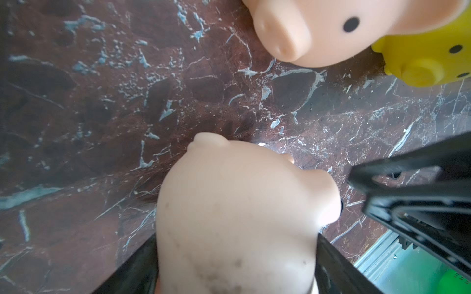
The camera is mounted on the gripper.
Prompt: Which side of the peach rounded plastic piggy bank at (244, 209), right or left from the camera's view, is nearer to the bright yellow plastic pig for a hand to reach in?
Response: Right

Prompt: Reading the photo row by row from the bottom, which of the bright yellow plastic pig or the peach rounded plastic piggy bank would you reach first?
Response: The peach rounded plastic piggy bank

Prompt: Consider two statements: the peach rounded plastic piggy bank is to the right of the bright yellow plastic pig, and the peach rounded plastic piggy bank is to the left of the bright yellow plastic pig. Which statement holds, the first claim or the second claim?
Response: The second claim

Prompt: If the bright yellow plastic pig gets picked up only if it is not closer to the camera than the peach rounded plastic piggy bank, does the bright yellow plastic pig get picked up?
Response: Yes

